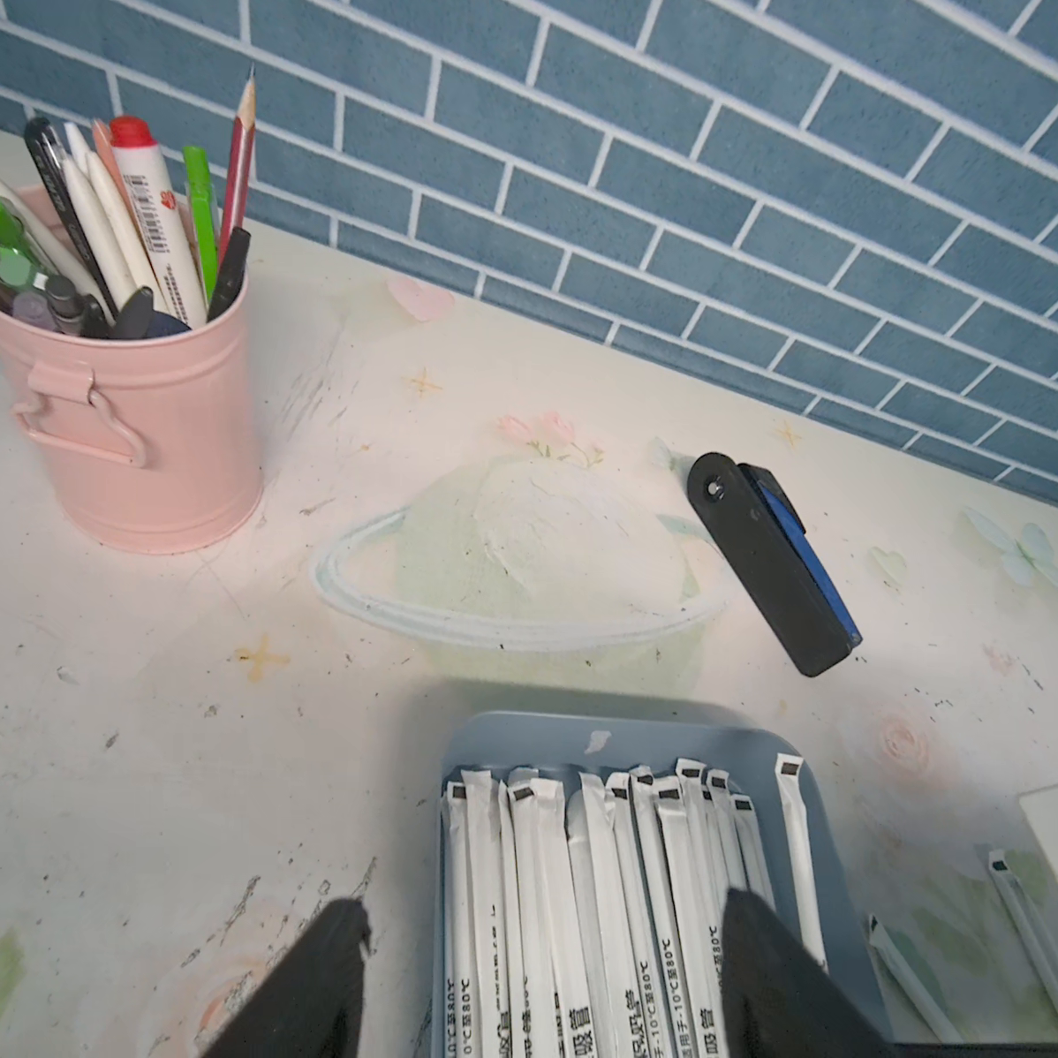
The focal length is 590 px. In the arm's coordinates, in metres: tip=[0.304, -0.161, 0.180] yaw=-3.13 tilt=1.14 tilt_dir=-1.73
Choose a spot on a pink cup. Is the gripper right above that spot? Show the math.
Pink cup: at (132, 411)
Spot straight below the gripper: (380, 981)
Gap right in the picture ≈ -0.130 m
Gap up in the picture ≈ 0.163 m
Picture right, in the arm's axes = (cos(yaw), sin(yaw)) = (cos(-3.13), sin(-3.13)) = (-1.000, -0.012)
Picture up, in the arm's axes = (-sin(yaw), cos(yaw)) = (0.012, -1.000)
Move = gap right × picture right + gap up × picture up = -0.130 × (-1.000, -0.012) + 0.163 × (0.012, -1.000) = (0.132, -0.161) m
Goal = tip + move = (0.304, -0.161) + (0.132, -0.161) = (0.436, -0.322) m
Length of the move = √(0.132² + (-0.161)²) = 0.208 m
Lined up (within 0.02 m)? 0.208 ≥ 0.02, so no
